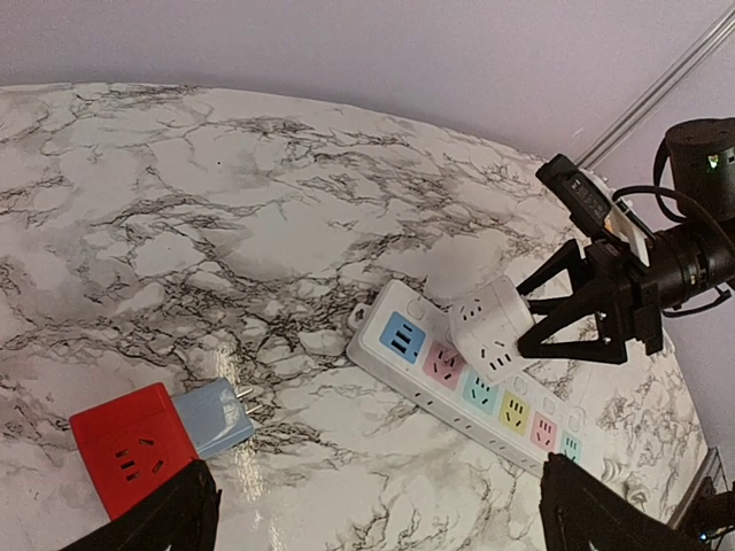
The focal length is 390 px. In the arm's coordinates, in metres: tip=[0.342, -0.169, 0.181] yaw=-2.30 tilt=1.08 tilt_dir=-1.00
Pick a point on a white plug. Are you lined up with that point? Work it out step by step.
White plug: pixel (488, 321)
Spot straight below the gripper: (259, 495)
Offset right in the image ≈ 0.125 m
Offset up in the image ≈ 0.113 m
Image right, in the arm's axes = (cos(yaw), sin(yaw)) = (cos(-2.30), sin(-2.30)) = (-0.666, -0.746)
Image up, in the arm's axes = (-sin(yaw), cos(yaw)) = (0.746, -0.666)
Move = offset right × image right + offset up × image up = 0.125 × (-0.666, -0.746) + 0.113 × (0.746, -0.666) = (0.001, -0.169) m
Goal = tip + move = (0.342, -0.169) + (0.001, -0.169) = (0.343, -0.338) m
Distance to move = √(0.001² + (-0.169)²) = 0.169 m
Lined up (within 0.02 m)? 0.169 ≥ 0.02, so no
